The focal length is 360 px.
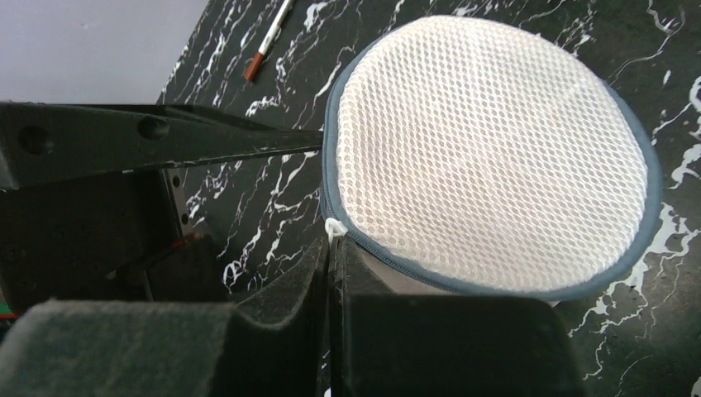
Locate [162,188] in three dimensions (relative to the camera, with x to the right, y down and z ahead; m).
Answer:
(-0.091, -0.007, 0.171)

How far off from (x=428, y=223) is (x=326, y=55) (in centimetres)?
35.2

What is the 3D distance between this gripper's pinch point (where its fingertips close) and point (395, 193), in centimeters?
3.6

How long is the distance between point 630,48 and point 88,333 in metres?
0.368

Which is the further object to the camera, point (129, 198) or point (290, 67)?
point (290, 67)

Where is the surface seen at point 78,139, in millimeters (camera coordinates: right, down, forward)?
(-81, -19, 106)

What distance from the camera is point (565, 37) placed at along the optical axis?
11.91 inches

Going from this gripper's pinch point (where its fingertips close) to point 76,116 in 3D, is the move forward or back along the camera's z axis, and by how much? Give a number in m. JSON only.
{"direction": "back", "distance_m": 0.044}

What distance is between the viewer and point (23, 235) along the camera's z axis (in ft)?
0.346

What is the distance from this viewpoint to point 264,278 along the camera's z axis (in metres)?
0.430

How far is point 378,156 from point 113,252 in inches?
4.44

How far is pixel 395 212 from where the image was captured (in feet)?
0.514

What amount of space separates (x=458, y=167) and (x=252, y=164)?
1.195 ft

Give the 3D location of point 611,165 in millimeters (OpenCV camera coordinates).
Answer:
(117, -16, 159)

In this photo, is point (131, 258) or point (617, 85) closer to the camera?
point (131, 258)

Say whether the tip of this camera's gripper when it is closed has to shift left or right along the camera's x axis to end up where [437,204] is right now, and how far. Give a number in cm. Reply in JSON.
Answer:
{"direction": "right", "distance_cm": 4.7}

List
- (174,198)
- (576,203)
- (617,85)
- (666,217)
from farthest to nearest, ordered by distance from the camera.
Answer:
(617,85)
(666,217)
(174,198)
(576,203)

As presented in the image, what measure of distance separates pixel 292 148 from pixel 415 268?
0.240ft

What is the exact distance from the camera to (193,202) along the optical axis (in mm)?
531

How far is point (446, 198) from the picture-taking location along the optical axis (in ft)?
0.527

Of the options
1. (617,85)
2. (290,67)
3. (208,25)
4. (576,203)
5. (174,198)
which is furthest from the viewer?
(208,25)

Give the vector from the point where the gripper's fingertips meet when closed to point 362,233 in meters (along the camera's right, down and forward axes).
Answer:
(0.013, -0.004, 0.003)

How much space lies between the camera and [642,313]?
244 mm

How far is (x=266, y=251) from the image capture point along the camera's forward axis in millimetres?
436

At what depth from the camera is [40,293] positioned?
0.358ft

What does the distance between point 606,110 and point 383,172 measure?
0.363ft

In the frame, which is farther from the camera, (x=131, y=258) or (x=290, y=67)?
(x=290, y=67)
